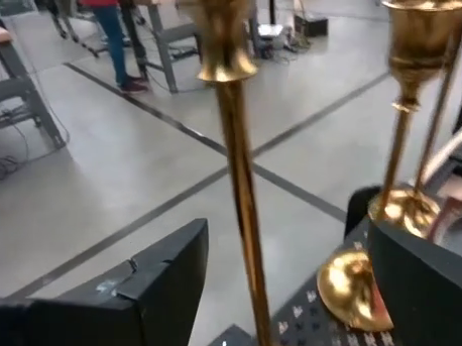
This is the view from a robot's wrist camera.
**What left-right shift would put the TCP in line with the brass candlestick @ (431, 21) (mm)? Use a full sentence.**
The side offset from the fingertips to the brass candlestick @ (431, 21) works out to 54 millimetres to the right.

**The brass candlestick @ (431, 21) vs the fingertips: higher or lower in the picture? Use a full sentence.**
The brass candlestick @ (431, 21) is higher in the picture.

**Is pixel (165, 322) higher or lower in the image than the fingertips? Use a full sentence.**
Pixel (165, 322) is lower in the image.

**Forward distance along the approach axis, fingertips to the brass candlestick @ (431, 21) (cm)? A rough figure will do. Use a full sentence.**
Moving straight along its axis, the tool tip reaches the level of the brass candlestick @ (431, 21) after 4 centimetres.

